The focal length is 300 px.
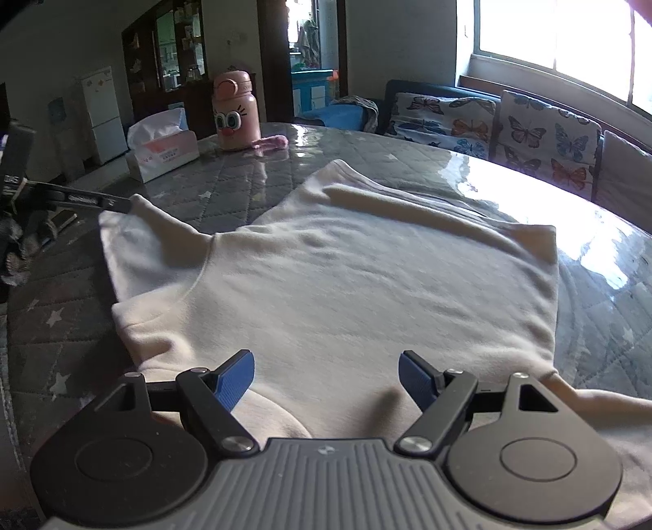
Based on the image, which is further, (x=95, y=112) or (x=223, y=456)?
(x=95, y=112)

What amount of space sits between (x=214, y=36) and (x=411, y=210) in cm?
321.4

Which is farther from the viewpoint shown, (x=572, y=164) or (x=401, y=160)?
(x=572, y=164)

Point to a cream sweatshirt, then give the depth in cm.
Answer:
[346, 277], 23.4 cm

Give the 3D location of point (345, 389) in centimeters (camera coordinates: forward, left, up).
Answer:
(15.7, -1.0, -5.8)

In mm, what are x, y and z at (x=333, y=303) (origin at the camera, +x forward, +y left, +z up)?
(213, -5, -15)

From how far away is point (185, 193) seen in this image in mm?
378

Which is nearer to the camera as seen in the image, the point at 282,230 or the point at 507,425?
the point at 507,425

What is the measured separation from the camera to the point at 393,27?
1.42 metres

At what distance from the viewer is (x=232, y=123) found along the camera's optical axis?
0.47 meters

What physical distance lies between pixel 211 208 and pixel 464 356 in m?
0.31

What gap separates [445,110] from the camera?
1399 millimetres

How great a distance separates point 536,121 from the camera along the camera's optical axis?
1135mm

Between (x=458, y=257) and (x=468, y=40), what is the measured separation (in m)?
2.34

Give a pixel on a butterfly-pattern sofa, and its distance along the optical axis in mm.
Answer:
[530,131], 1177 mm

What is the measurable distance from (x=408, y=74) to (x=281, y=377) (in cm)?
207.9

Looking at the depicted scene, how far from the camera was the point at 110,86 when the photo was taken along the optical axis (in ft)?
8.94

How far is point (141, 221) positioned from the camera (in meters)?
0.29

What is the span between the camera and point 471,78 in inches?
59.33
